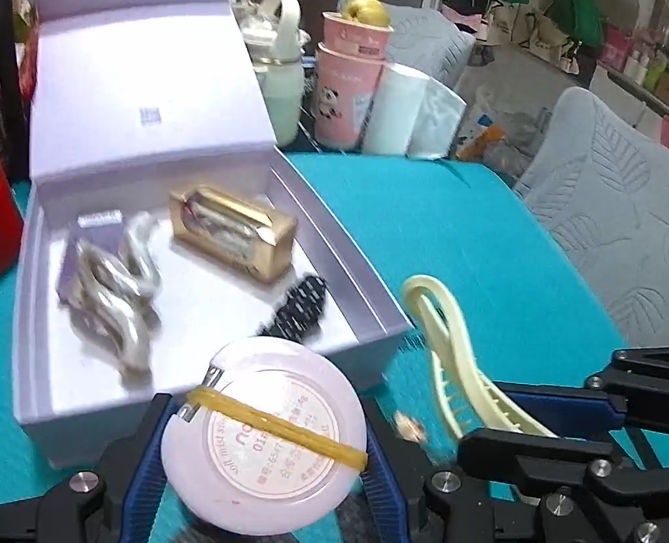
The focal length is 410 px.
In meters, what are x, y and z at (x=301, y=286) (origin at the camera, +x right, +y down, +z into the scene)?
(-0.023, 0.011, 0.287)

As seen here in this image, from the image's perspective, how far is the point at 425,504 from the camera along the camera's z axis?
2.96 inches

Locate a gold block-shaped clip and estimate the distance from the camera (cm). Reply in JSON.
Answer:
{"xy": [233, 233], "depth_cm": 29.2}

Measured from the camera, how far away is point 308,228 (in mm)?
333

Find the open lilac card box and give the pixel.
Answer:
(130, 413)

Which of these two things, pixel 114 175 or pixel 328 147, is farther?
pixel 328 147

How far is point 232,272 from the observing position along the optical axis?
1.012ft

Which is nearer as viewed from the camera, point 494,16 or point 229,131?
point 229,131

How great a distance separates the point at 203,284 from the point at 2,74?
0.295m

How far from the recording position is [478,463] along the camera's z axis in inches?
4.55

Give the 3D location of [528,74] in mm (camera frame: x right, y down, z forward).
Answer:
(1163, -1128, 1942)

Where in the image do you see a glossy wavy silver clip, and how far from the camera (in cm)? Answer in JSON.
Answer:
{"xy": [114, 301], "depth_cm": 21.9}

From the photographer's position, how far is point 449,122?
484mm

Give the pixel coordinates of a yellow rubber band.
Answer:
[276,424]

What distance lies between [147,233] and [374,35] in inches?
13.67

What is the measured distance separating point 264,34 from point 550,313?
16.46 inches

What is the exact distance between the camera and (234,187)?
14.46 inches

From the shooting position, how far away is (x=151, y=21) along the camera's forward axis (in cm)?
34.5

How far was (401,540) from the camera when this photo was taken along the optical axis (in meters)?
0.068

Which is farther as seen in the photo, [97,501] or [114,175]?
[114,175]

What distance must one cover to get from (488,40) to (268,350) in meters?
2.242
